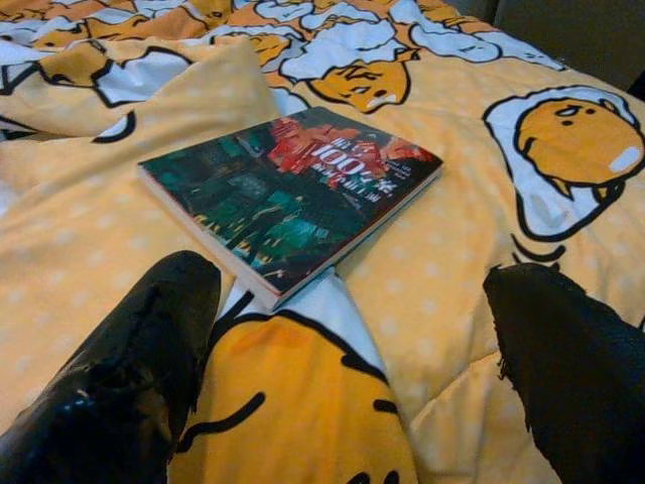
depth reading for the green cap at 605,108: green cap not visible
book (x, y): 293,192
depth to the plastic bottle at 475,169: plastic bottle not visible
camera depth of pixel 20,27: 636 mm
